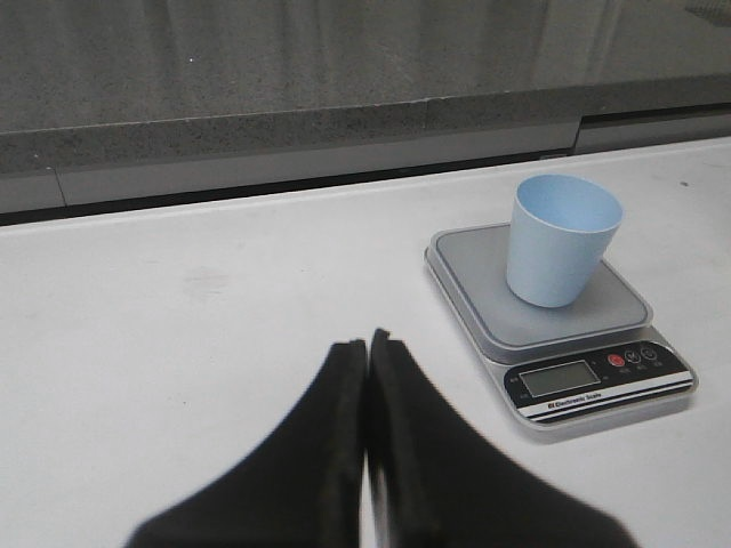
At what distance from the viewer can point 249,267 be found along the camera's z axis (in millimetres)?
514

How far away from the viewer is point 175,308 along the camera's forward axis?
468mm

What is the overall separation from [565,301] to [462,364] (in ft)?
0.305

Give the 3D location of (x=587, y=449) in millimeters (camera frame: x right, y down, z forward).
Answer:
(148, 134, 377)

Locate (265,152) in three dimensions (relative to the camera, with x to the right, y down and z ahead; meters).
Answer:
(-0.107, -0.102, 0.593)

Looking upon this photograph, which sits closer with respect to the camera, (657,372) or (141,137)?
(657,372)

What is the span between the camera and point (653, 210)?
61.8 cm

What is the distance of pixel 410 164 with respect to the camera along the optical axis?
655mm

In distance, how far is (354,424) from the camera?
0.084m

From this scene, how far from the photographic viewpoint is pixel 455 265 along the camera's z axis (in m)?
0.474

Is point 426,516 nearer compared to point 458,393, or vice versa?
point 426,516

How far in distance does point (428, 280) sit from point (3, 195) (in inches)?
16.16

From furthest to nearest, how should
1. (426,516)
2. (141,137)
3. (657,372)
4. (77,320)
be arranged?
(141,137) > (77,320) > (657,372) > (426,516)

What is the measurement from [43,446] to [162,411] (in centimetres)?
7.3

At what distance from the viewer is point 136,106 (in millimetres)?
547

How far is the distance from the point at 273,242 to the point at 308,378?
171mm

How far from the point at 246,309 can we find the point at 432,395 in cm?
39.6

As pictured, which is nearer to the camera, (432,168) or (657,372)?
(657,372)

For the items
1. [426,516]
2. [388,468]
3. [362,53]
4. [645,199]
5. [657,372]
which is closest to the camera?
[426,516]

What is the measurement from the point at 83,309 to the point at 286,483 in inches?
17.97

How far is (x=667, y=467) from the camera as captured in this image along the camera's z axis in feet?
1.210

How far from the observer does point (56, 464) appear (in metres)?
0.355

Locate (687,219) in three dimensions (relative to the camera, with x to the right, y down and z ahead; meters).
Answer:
(0.344, -0.031, 0.606)
